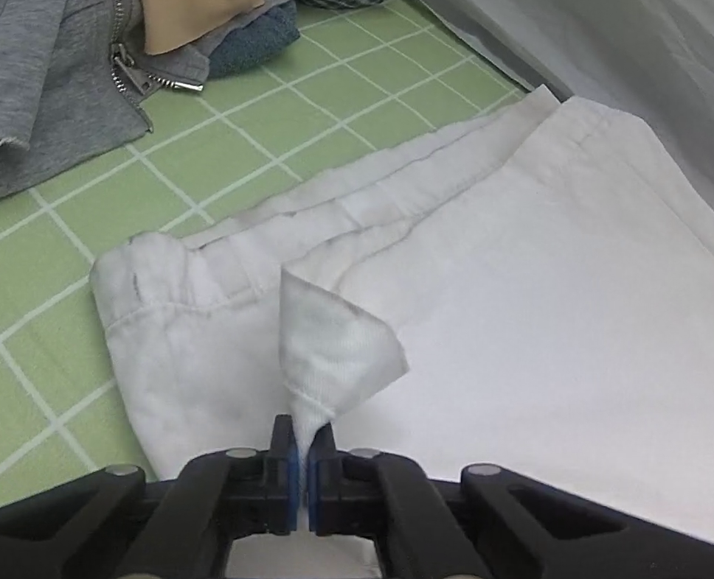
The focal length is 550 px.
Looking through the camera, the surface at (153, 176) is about 8.3in away.
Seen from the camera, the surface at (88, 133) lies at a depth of 8.2in.
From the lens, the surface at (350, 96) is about 11.0in away.
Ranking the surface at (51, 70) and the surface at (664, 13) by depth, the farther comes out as the surface at (664, 13).
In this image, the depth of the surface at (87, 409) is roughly 6.1in.
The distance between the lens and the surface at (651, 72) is 12.0in.
